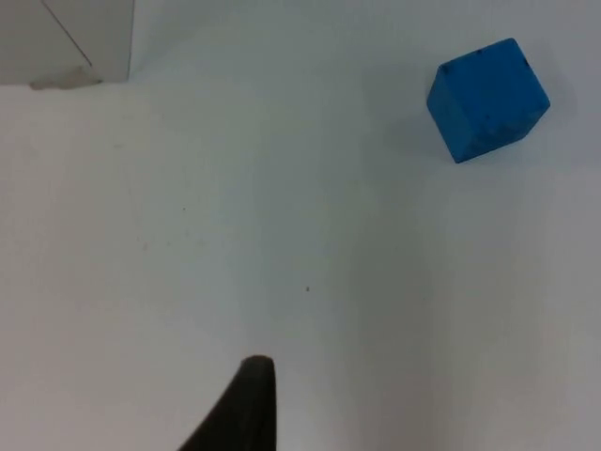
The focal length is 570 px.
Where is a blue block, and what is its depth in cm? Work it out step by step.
Pixel: (488, 99)
Opposite edges: (435, 124), (535, 74)
Apparent span = sqrt((535 - 435)**2 + (124 - 74)**2) = 112 px
True span ~ 6.8 cm
Distance = focal length * true span / apparent span = 570 * 6.8 / 112 = 34.6 cm
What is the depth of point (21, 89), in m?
0.421
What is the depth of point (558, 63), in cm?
39.9
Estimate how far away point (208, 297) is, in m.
0.372
